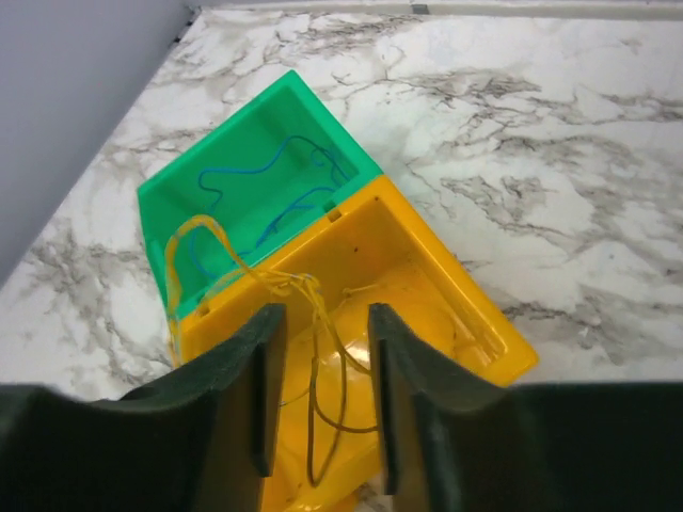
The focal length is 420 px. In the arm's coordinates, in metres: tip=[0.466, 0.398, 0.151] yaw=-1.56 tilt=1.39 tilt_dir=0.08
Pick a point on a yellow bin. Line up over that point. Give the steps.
Yellow bin: at (374, 248)
Where the gripper would land: (412, 384)
Gap right in the picture ≈ -0.006 m
Gap up in the picture ≈ 0.072 m
Picture right, in the arm's axes = (cos(yaw), sin(yaw)) = (cos(-1.56), sin(-1.56)) = (0.011, -1.000)
Picture up, in the arm's axes = (-sin(yaw), cos(yaw)) = (1.000, 0.011)
Move = gap right * picture right + gap up * picture up = -0.006 * (0.011, -1.000) + 0.072 * (1.000, 0.011) = (0.072, 0.007) m
New position = tip + move = (0.466, 0.398) + (0.072, 0.007) = (0.538, 0.405) m
Distance to move = sqrt(0.072^2 + 0.007^2) = 0.072 m
Lined up before the move (within 0.02 m)? 0.072 >= 0.02, so no
